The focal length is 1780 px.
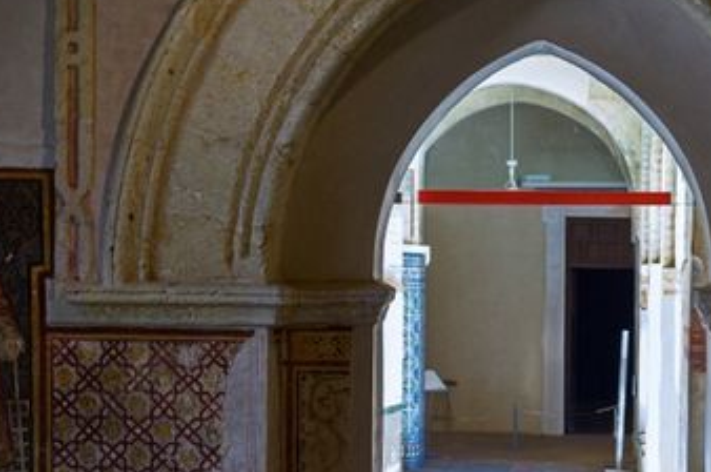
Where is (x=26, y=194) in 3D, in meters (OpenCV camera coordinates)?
(-1.23, -0.15, 6.88)

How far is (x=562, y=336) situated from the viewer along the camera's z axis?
21.3 m

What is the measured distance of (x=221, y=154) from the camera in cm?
677

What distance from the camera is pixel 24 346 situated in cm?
686

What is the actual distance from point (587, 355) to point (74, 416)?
1567 centimetres

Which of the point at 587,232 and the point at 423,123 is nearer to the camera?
the point at 423,123

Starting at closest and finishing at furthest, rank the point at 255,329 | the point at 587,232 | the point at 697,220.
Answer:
the point at 255,329 → the point at 697,220 → the point at 587,232

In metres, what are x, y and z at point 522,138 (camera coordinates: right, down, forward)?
(1.85, -1.09, 19.79)

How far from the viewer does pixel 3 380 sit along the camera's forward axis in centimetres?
687

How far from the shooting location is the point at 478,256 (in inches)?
857

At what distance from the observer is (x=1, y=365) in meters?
6.87

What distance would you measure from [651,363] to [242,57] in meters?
9.10

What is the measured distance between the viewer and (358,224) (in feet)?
23.8

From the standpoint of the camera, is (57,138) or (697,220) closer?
(57,138)

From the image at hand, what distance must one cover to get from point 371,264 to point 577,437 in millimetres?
14003

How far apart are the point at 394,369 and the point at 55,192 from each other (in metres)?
11.0

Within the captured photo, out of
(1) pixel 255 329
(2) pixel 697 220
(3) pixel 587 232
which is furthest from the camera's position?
(3) pixel 587 232

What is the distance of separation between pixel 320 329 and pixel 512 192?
788 centimetres

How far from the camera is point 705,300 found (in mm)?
6942

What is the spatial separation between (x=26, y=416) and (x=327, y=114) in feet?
5.36

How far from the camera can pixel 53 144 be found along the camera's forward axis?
6.84 m

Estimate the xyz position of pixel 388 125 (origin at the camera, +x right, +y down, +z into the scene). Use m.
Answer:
(0.13, -0.44, 7.19)
